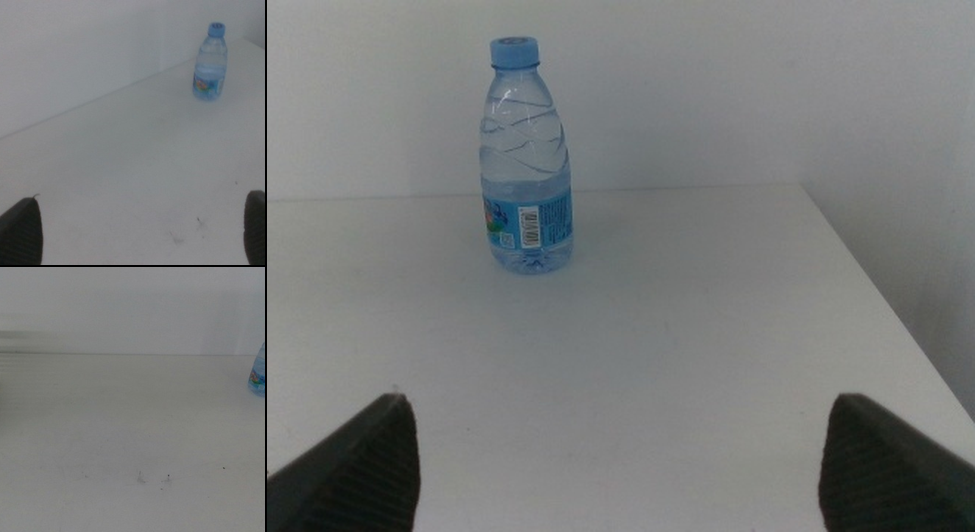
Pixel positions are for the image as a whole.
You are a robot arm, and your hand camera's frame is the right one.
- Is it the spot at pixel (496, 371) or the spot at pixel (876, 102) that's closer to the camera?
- The spot at pixel (496, 371).
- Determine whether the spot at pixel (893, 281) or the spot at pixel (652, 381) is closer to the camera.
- The spot at pixel (652, 381).
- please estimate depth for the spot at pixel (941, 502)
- Around 0.085 metres.
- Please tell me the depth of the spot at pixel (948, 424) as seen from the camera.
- Around 0.365 metres.
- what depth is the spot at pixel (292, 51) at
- Around 0.552 metres.
